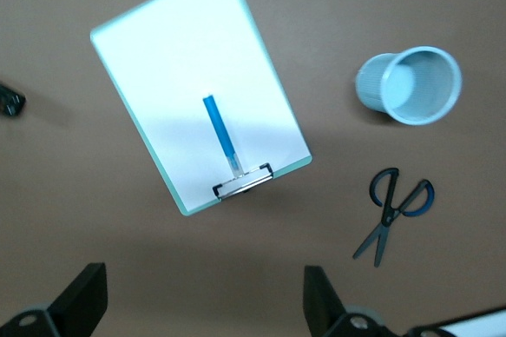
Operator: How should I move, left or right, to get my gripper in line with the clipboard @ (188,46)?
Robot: left
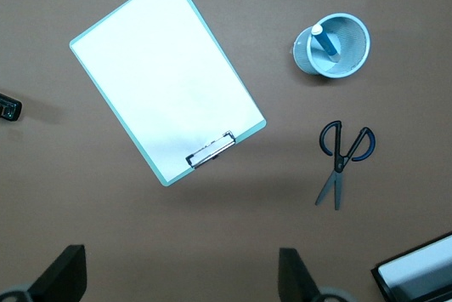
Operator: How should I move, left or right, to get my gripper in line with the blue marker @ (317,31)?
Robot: right
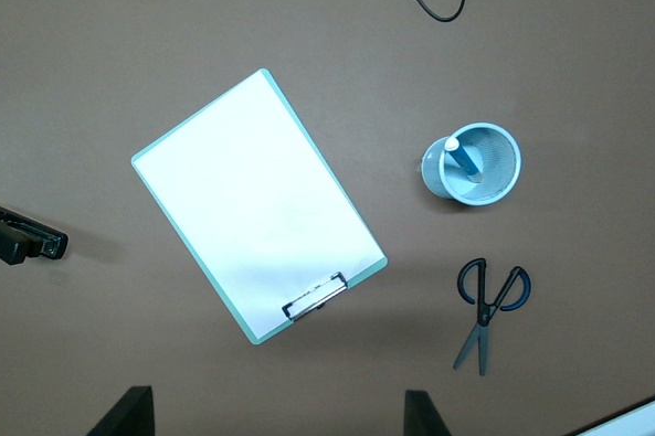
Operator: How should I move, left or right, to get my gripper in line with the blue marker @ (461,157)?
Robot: right
